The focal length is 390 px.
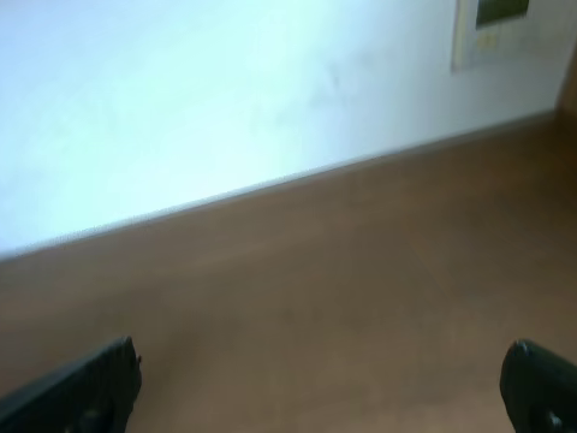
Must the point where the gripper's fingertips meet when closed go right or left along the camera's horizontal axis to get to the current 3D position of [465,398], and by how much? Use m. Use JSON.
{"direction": "right", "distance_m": 0.183}

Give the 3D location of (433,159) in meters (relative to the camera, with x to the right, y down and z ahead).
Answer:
(0.258, -0.102, 0.675)

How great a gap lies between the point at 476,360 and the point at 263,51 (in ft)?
1.567

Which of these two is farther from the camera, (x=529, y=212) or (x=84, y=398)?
(x=529, y=212)

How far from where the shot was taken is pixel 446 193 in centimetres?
61.3

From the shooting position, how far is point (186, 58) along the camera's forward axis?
21.00 inches

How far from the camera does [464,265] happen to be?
1.686 ft

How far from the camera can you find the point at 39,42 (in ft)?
1.627

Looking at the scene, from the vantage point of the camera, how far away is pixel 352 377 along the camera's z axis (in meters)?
0.447

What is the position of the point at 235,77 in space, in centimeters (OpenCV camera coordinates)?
(-7.5, -19.8, 56.1)

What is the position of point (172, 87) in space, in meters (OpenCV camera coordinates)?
(-0.161, -0.181, 0.558)

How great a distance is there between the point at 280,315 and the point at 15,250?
20.03 inches

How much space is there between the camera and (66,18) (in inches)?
18.95

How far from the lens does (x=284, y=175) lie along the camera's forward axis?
2.283 feet

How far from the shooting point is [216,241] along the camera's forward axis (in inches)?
25.60

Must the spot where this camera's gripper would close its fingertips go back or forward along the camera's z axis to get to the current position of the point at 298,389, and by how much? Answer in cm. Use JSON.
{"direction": "forward", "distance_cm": 35.7}

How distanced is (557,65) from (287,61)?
465 millimetres

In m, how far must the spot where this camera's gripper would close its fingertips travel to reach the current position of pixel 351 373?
0.391

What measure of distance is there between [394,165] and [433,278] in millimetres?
247

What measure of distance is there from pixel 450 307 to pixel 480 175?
0.860 feet

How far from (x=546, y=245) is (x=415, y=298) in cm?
20.0

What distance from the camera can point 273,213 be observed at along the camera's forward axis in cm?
66.7

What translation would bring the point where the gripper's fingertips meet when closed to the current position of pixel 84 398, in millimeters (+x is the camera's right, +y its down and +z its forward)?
(-46, 0, -18)

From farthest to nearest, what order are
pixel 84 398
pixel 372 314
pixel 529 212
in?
pixel 529 212
pixel 372 314
pixel 84 398

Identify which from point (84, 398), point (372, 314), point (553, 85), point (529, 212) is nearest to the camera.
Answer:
point (84, 398)

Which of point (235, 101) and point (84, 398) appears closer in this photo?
point (84, 398)
